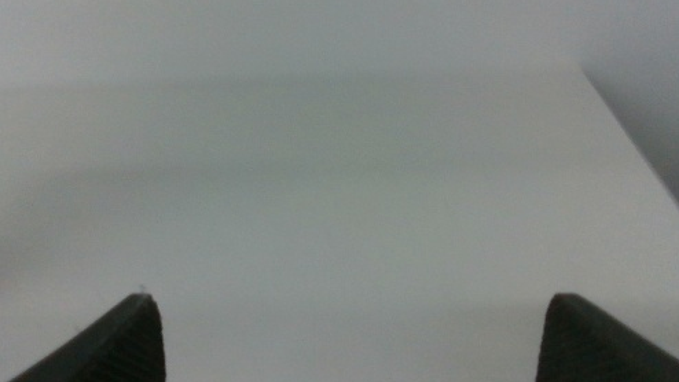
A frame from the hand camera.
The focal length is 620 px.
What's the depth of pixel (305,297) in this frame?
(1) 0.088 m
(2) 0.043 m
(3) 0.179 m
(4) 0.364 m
4

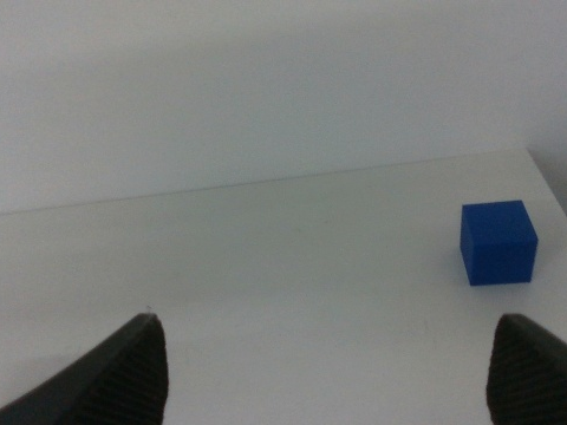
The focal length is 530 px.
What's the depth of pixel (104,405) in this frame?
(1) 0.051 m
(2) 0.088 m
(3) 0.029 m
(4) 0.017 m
2

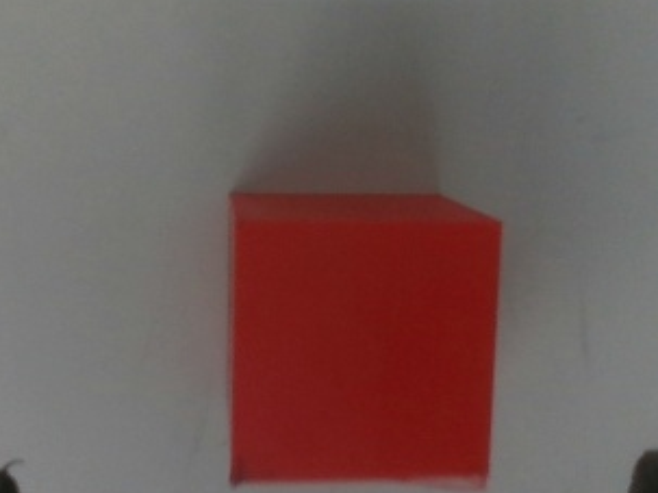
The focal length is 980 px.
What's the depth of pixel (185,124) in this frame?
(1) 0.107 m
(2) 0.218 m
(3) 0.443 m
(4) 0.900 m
2

